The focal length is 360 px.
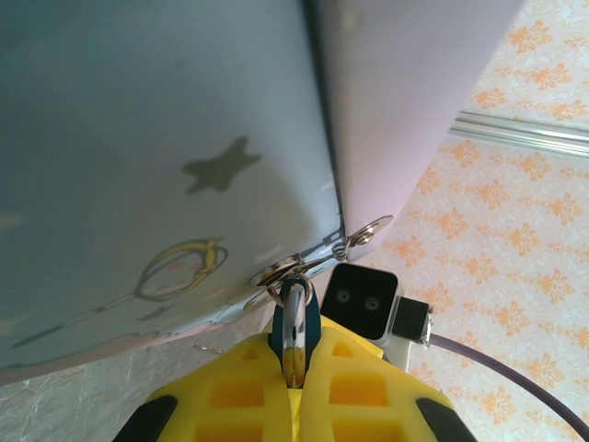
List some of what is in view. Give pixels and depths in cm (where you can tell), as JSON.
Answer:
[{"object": "pastel tin", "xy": [167, 138]}, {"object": "padlock", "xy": [312, 314], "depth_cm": 8.5}]

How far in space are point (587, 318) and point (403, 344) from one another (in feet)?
1.915

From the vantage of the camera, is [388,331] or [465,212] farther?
[465,212]

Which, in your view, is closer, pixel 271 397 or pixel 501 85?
pixel 271 397

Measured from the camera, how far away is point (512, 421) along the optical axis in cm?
57.8

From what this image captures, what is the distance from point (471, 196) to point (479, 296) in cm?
18.3

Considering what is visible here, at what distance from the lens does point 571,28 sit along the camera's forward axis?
0.470 m

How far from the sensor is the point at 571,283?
61.2 centimetres

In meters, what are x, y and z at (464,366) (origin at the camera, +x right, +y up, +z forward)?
(0.295, -0.245, 0.607)

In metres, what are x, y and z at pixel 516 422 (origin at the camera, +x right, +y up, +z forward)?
(0.365, -0.322, 0.577)

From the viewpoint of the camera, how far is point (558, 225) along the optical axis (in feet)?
2.096

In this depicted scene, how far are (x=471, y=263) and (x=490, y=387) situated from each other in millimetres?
205

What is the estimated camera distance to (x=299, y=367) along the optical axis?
0.249ft

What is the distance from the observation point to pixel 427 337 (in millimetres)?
214

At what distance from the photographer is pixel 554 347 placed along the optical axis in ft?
1.945

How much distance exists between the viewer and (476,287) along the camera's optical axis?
63.5 centimetres

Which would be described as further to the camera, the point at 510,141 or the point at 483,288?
the point at 510,141

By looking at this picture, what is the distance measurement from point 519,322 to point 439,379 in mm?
168
